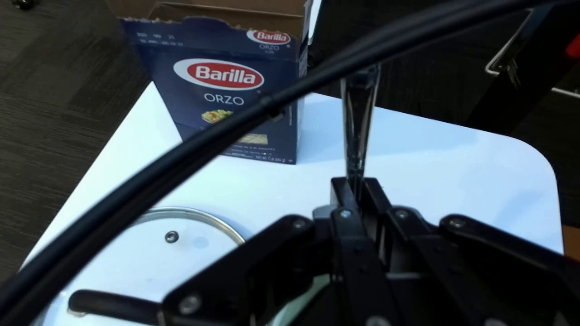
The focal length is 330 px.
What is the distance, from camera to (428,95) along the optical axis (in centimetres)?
121.7

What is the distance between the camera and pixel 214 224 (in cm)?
27.4

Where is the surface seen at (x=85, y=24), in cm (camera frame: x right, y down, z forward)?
(-87.5, -59.0, 140.8)

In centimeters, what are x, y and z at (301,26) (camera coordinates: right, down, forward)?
(0.5, -7.7, 18.5)

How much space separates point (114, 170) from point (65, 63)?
4.193 ft

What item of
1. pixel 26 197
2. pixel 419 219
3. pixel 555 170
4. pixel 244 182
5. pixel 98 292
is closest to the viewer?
pixel 419 219

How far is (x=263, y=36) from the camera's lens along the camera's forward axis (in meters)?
0.192

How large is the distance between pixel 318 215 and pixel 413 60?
1.338 m

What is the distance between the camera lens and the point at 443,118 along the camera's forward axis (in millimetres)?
1161

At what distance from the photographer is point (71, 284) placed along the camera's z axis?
25.0 cm

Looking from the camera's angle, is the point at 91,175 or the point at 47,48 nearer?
the point at 91,175

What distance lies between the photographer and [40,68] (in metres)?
1.275

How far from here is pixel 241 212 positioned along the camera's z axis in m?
0.287

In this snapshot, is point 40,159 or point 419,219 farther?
point 40,159

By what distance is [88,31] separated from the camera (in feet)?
4.551

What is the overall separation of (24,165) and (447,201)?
1.234 metres

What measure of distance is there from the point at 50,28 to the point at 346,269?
5.801 ft

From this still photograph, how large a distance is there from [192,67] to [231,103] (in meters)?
0.038

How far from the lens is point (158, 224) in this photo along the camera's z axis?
277mm

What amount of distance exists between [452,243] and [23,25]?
185.5 centimetres

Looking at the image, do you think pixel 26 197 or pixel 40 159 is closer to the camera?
pixel 26 197

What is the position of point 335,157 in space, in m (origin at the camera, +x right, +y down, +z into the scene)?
(0.041, -0.006, 0.317)

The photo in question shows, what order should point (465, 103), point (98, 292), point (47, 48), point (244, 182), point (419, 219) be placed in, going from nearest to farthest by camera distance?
point (419, 219) < point (98, 292) < point (244, 182) < point (465, 103) < point (47, 48)
